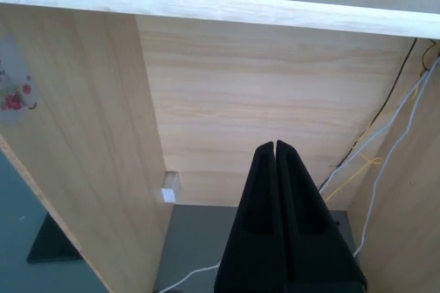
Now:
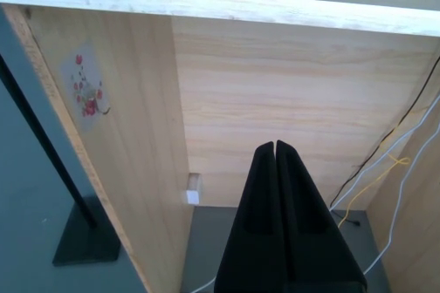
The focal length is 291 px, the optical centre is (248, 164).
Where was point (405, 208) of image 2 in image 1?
[380, 208]
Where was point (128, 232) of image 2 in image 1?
[74, 228]
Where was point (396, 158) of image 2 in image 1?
[369, 157]
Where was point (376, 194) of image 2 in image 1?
[355, 193]
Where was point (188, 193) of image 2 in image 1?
[163, 191]
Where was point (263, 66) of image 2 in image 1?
[230, 65]
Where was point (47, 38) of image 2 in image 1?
out of view
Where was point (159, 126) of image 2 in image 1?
[119, 123]
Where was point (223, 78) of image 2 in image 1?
[191, 76]
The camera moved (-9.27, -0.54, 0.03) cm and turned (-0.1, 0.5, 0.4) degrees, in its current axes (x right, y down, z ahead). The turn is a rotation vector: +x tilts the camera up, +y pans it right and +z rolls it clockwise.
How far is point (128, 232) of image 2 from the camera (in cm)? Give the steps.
Match in image 1: (74, 228)
Lens distortion: small
Without the rotation = (74, 228) rotated by (0.1, -0.5, -0.4) degrees = (71, 229)
Parallax in x = 71 − 128 = -57 px
Pixels from centre = 71 − 248 = -177 px
Depth = (focal length × move right − pixels from centre × move ahead) / parallax = (291 × (-9.27) − (-177) × 0.03) / (-57) = (-2697.57 − (-5.31)) / (-57) = -2692.26 / (-57) = 47.2 cm
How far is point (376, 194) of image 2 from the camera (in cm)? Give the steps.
Match in image 1: (355, 193)
Lens distortion: small
Without the rotation = (355, 193) rotated by (0.1, -0.5, -0.4) degrees = (352, 192)
Parallax in x = 352 − 376 = -24 px
Pixels from centre = 352 − 248 = 104 px
Depth = (focal length × move right − pixels from centre × move ahead) / parallax = (291 × (-9.27) − 104 × 0.03) / (-24) = (-2697.57 − 3.12) / (-24) = -2700.69 / (-24) = 112.5 cm
